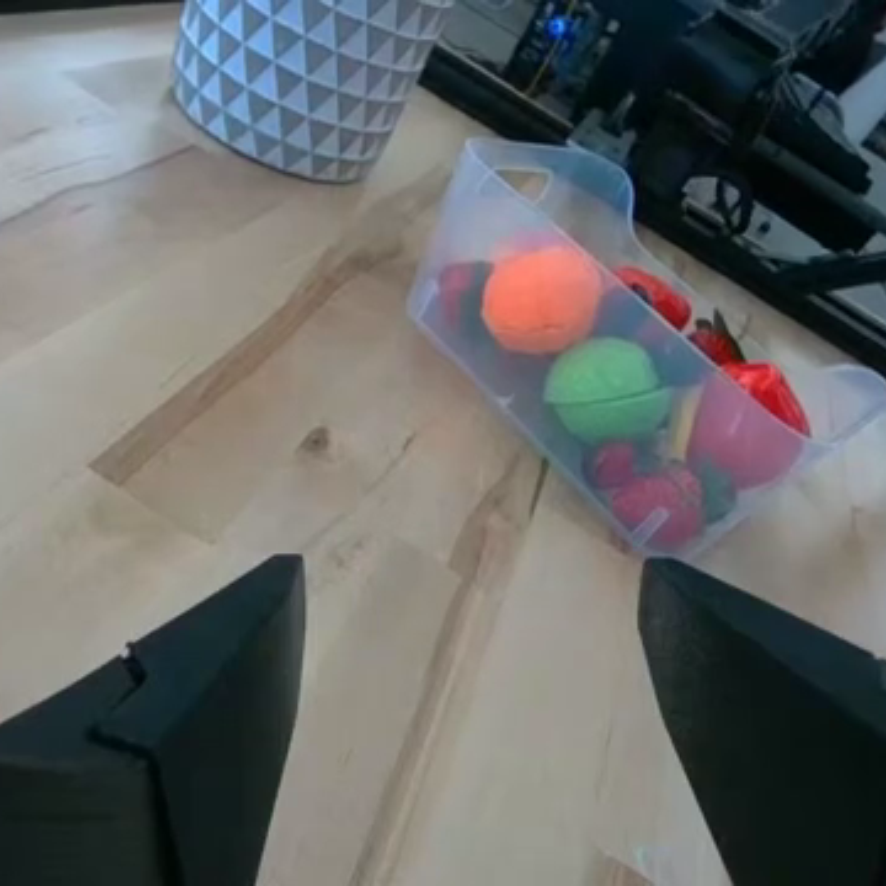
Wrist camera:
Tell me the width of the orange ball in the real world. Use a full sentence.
The width of the orange ball is 1.8 inches.
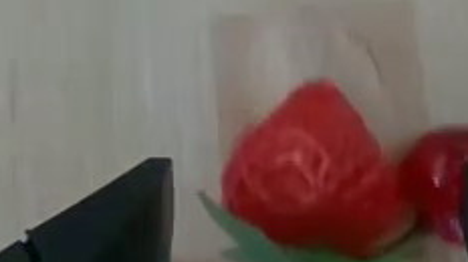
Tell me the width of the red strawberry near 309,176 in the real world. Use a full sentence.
The width of the red strawberry near 309,176 is 1.2 inches.
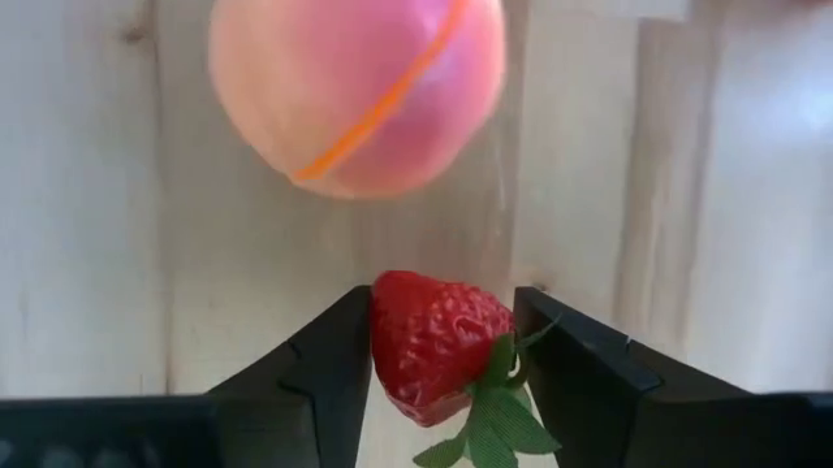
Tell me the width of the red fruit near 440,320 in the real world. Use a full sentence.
The width of the red fruit near 440,320 is 1.1 inches.
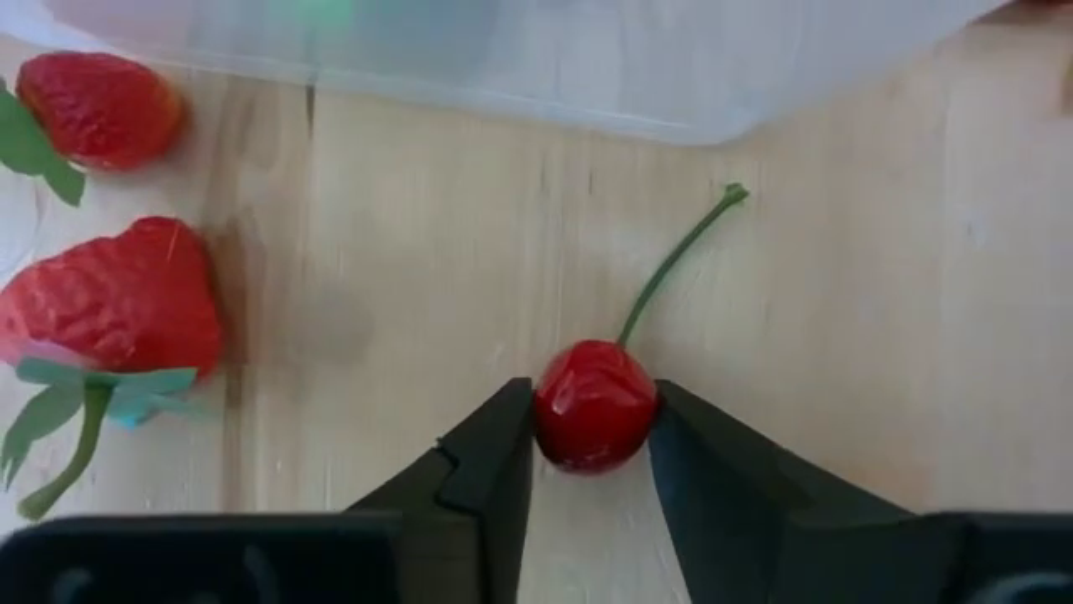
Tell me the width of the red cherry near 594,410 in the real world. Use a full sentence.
The width of the red cherry near 594,410 is 0.9 inches.
